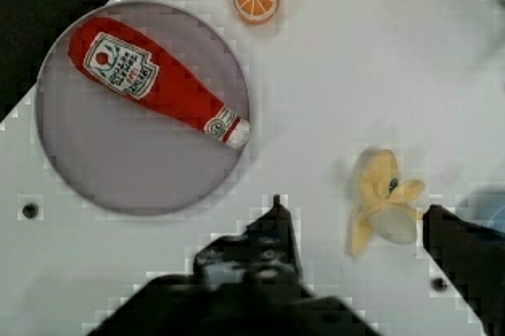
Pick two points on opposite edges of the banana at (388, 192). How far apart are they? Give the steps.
True size ≈ 10.6 cm
Opposite edges: (384, 238), (392, 151)
Apparent size = √((392 − 384)² + (238 − 151)²) = 87 px
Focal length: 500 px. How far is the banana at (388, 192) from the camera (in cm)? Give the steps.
Distance = focal length × true size / apparent size = 500 × 10.6 / 87 = 60.9 cm
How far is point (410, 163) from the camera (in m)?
0.612
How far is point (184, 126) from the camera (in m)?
0.605
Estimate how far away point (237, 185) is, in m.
0.604
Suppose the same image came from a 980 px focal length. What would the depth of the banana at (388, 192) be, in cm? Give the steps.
Distance = focal length × true size / apparent size = 980 × 10.6 / 87 = 119.4 cm
